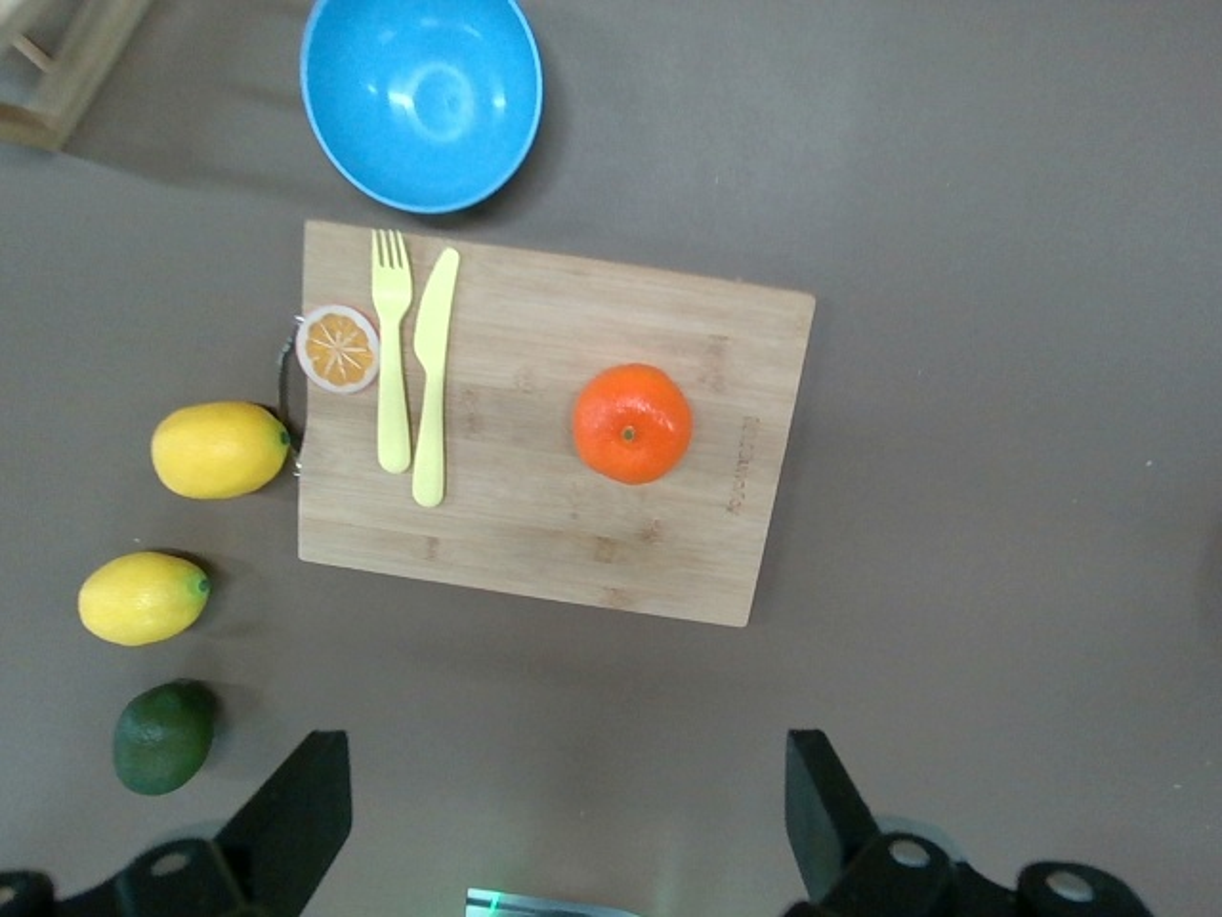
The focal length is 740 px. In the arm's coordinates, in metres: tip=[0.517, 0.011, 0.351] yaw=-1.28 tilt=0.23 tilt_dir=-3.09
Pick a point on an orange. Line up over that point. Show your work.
Orange: pixel (631, 415)
Going straight down, the gripper lands at: (625, 420)
Offset right in the picture ≈ 0.003 m
Offset up in the picture ≈ 0.003 m
Picture right, in the arm's axes = (cos(yaw), sin(yaw)) = (cos(-1.28), sin(-1.28)) = (0.287, -0.958)
Picture up, in the arm's axes = (-sin(yaw), cos(yaw)) = (0.958, 0.287)
Move = offset right × picture right + offset up × picture up = 0.003 × (0.287, -0.958) + 0.003 × (0.958, 0.287) = (0.004, -0.002) m
Target = tip + move = (0.517, 0.011) + (0.004, -0.002) = (0.521, 0.009) m
Length of the move = √(0.004² + (-0.002)²) = 0.004 m
Lined up to begin with (within 0.02 m)? 0.004 < 0.02, so yes
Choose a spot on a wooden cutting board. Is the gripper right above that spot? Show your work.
Wooden cutting board: pixel (527, 524)
Going straight down, the gripper lands at: (625, 420)
Offset right in the picture ≈ -0.073 m
Offset up in the picture ≈ -0.089 m
Picture right, in the arm's axes = (cos(yaw), sin(yaw)) = (cos(-1.28), sin(-1.28)) = (0.287, -0.958)
Picture up, in the arm's axes = (-sin(yaw), cos(yaw)) = (0.958, 0.287)
Move = offset right × picture right + offset up × picture up = -0.073 × (0.287, -0.958) + (-0.089) × (0.958, 0.287) = (-0.106, 0.044) m
Target = tip + move = (0.517, 0.011) + (-0.106, 0.044) = (0.411, 0.055) m
Length of the move = √((-0.106)² + 0.044²) = 0.115 m
Lined up (within 0.02 m)? 0.115 ≥ 0.02, so no
